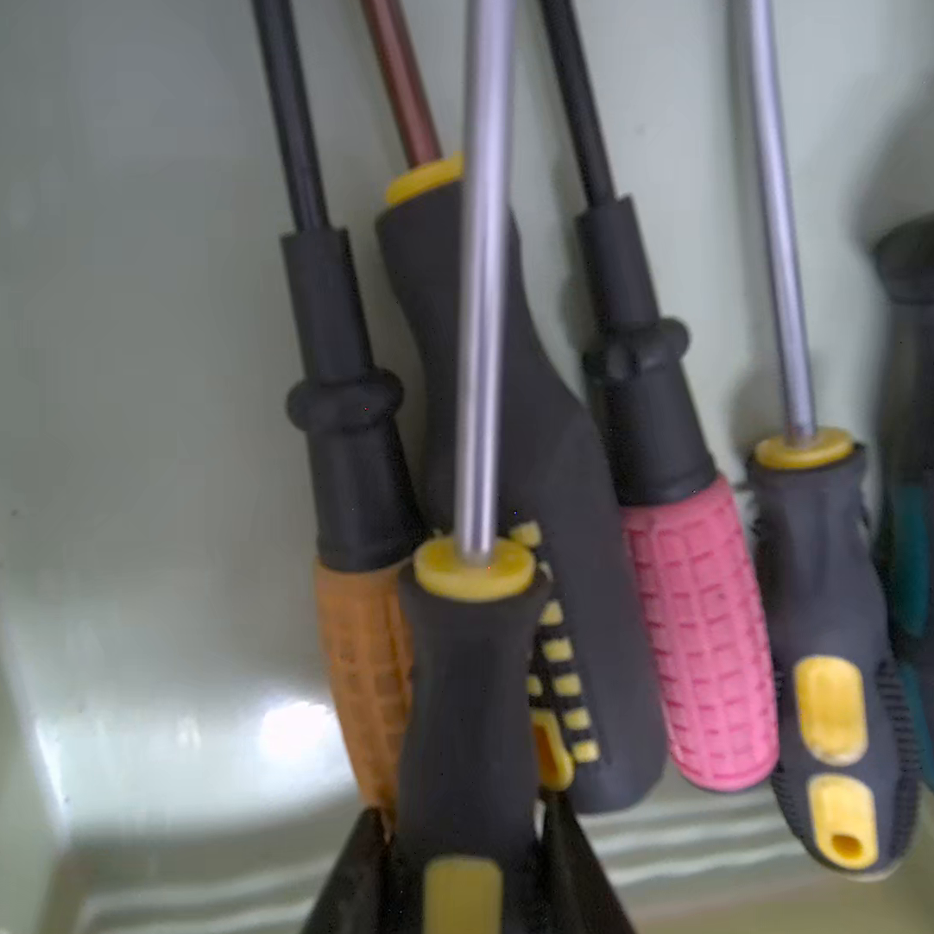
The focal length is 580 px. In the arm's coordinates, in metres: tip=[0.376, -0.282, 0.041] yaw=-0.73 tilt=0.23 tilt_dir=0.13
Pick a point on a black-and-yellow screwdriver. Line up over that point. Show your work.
Black-and-yellow screwdriver: at (593, 689)
Going straight down, the gripper lands at: (463, 830)
Error right in the image ≈ 0.020 m
Error up in the image ≈ 0.023 m
Image right, in the arm's axes = (cos(yaw), sin(yaw)) = (cos(-0.73), sin(-0.73)) = (0.745, -0.667)
Image up, in the arm's axes = (-sin(yaw), cos(yaw)) = (0.667, 0.745)
Move = error right × image right + error up × image up = 0.020 × (0.745, -0.667) + 0.023 × (0.667, 0.745) = (0.030, 0.004) m
New position = tip + move = (0.376, -0.282) + (0.030, 0.004) = (0.406, -0.278) m
Length of the move = √(0.030² + 0.004²) = 0.030 m
Lined up before moving (within 0.02 m)? 0.030 ≥ 0.02, so no
